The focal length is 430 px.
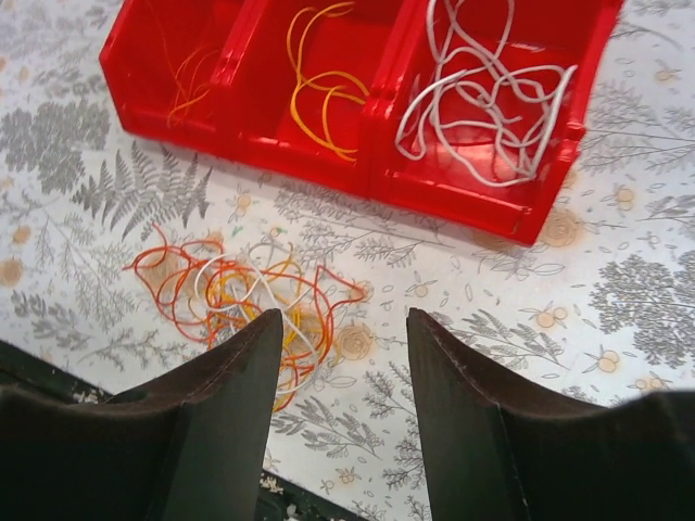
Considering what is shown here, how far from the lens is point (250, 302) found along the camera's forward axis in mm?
354

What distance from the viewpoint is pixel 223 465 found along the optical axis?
0.081 m

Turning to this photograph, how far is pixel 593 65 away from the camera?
0.249 meters

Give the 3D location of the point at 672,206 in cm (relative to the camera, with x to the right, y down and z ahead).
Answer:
(22.6, -4.1, 29.4)

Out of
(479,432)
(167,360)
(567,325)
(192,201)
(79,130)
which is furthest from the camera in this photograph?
(79,130)

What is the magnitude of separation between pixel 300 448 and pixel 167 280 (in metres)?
0.185

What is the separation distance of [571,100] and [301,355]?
253 mm

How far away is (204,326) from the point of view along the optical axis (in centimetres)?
36.0

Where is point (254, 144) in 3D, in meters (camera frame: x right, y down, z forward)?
(-0.072, -0.093, 0.331)

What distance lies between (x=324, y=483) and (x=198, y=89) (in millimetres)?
362

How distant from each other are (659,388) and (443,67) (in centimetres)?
28.2

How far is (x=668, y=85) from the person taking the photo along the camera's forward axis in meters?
0.310

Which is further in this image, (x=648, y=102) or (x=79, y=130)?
(x=79, y=130)

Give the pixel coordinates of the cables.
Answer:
[234, 294]

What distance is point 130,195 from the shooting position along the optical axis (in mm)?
405

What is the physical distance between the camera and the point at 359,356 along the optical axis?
325 mm

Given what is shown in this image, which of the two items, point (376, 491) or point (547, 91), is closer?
point (376, 491)

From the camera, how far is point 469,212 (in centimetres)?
29.0
